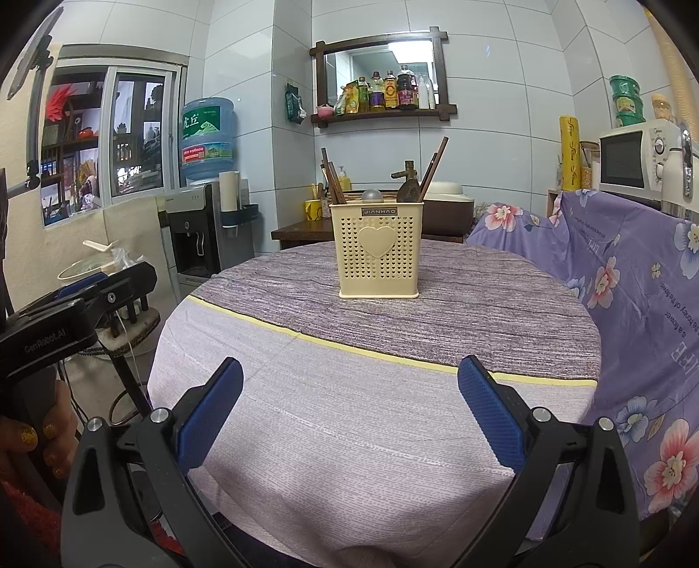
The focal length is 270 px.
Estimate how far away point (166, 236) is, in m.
1.07
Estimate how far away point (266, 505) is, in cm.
13.2
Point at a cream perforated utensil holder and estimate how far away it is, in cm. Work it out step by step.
Pixel: (377, 239)
Edge pixels: (336, 250), (419, 250)
Span in the image = 419 - 336 = 83 px
Actual span ≈ 12.9 cm
Depth = focal length × actual span / span in the image = 270 × 12.9 / 83 = 42.0 cm
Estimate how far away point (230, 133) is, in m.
1.01
